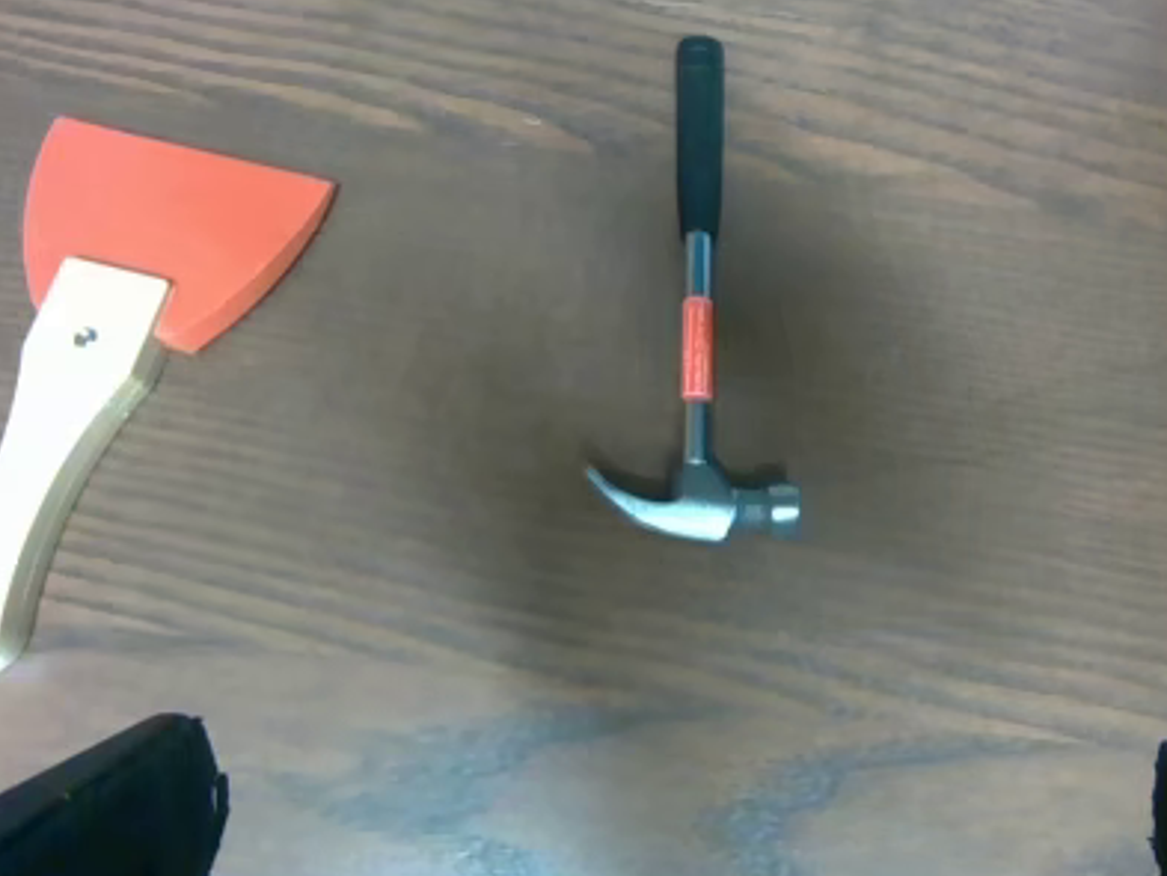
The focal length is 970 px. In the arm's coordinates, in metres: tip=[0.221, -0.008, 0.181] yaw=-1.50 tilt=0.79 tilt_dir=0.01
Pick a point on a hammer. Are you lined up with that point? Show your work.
Hammer: at (696, 316)
Spot straight below the gripper: (638, 768)
Offset right in the picture ≈ 0.015 m
Offset up in the picture ≈ 0.138 m
Picture right, in the arm's axes = (cos(yaw), sin(yaw)) = (cos(-1.50), sin(-1.50)) = (0.071, -0.997)
Picture up, in the arm's axes = (-sin(yaw), cos(yaw)) = (0.997, 0.071)
Move = offset right * picture right + offset up * picture up = 0.015 * (0.071, -0.997) + 0.138 * (0.997, 0.071) = (0.139, -0.005) m
Target = tip + move = (0.221, -0.008) + (0.139, -0.005) = (0.360, -0.013) m
Length of the move = sqrt(0.139^2 + (-0.005)^2) = 0.139 m
Lined up (within 0.02 m)? 0.139 >= 0.02, so no
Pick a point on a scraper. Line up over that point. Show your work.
Scraper: at (93, 345)
Spot straight below the gripper: (638, 768)
Offset right in the picture ≈ -0.170 m
Offset up in the picture ≈ 0.119 m
Picture right, in the arm's axes = (cos(yaw), sin(yaw)) = (cos(-1.50), sin(-1.50)) = (0.071, -0.997)
Picture up, in the arm's axes = (-sin(yaw), cos(yaw)) = (0.997, 0.071)
Move = offset right * picture right + offset up * picture up = -0.170 * (0.071, -0.997) + 0.119 * (0.997, 0.071) = (0.107, 0.178) m
Target = tip + move = (0.221, -0.008) + (0.107, 0.178) = (0.328, 0.170) m
Length of the move = sqrt(0.107^2 + 0.178^2) = 0.208 m
Lined up to begin with (within 0.02 m)? 0.208 >= 0.02, so no
